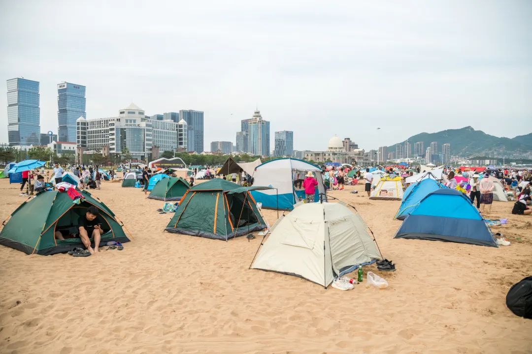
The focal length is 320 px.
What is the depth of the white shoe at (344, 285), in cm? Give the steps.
Edge pixels: (332, 281), (354, 287)
Physical span across the line of sight ≈ 40.1 cm
Span in the image = √((354 − 332)² + (287 − 281)²) = 23 px
Distance from the camera = focal length × physical span / span in the image = 320 × 40.1 / 23 = 557.9 cm
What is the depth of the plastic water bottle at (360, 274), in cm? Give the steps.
Edge pixels: (360, 265), (360, 282)
Physical span across the line of sight ≈ 32.0 cm
Span in the image = 282 − 265 = 17 px
Distance from the camera = focal length × physical span / span in the image = 320 × 32.0 / 17 = 602.4 cm
